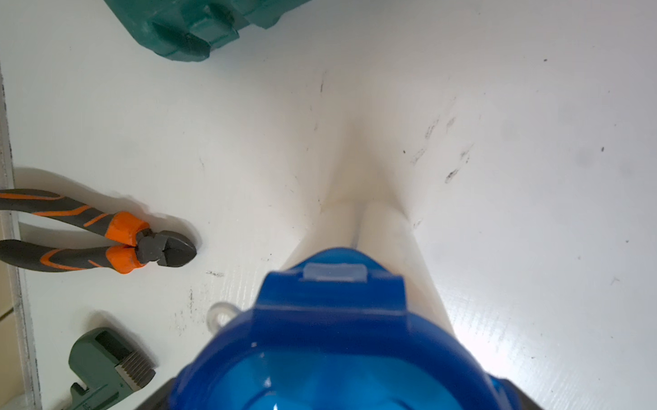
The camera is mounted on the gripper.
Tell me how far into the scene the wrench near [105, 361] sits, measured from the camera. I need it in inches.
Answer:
9.6
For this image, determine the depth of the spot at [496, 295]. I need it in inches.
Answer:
8.0
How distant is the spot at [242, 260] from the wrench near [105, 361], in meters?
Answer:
0.141
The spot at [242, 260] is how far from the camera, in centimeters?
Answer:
22.7
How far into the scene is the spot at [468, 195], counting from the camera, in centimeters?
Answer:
19.2
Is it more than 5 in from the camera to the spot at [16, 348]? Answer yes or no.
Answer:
yes
